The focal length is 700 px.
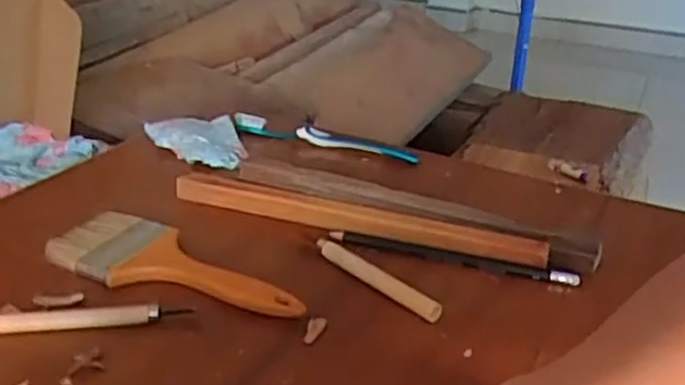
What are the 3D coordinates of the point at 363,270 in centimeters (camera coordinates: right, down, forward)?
(1.4, 5.3, 47.7)

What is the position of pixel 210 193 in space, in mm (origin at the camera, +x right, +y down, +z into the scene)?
(-106, 0, 561)

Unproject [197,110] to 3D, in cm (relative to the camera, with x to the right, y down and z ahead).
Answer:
(-24.6, -13.9, 118.4)

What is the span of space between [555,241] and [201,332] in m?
0.249

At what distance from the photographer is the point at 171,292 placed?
457mm

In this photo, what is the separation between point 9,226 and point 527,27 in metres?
1.596

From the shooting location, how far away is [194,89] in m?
1.167

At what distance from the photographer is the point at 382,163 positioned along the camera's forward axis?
649mm

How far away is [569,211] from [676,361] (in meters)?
0.376

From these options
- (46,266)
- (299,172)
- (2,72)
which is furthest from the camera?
(2,72)

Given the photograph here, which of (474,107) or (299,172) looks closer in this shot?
(299,172)

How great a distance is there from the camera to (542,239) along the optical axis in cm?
49.0

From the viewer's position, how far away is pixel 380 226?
1.704ft

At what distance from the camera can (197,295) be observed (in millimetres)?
452

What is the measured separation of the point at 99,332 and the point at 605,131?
120.4cm

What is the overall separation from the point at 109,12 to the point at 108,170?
3.030 feet

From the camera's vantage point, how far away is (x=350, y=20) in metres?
1.610

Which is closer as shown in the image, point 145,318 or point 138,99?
point 145,318

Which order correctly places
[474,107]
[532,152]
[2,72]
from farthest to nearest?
[474,107]
[532,152]
[2,72]

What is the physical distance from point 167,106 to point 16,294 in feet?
2.416

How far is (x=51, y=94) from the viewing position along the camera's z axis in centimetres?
86.2

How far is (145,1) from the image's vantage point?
4.927 feet

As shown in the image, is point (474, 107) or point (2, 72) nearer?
point (2, 72)
